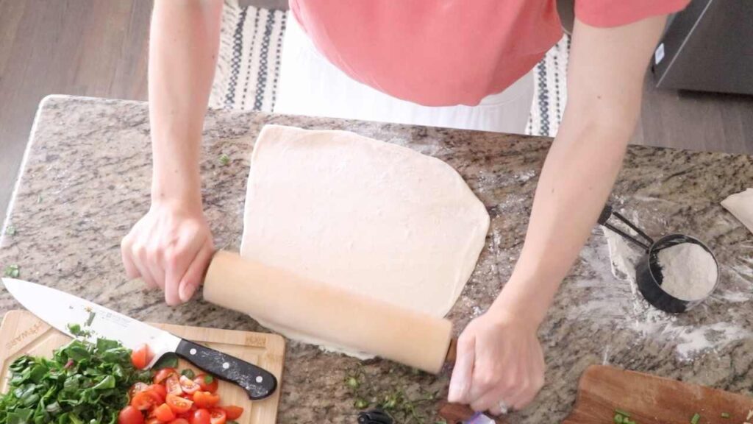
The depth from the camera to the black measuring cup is 1095 millimeters.
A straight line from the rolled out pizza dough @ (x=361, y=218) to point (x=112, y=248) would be 264 millimeters long.
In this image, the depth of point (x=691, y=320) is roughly 1101 millimeters.
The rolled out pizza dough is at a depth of 1127 millimeters.
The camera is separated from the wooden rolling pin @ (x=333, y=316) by 1025 millimeters.
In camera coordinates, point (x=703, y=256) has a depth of 1102 millimeters.
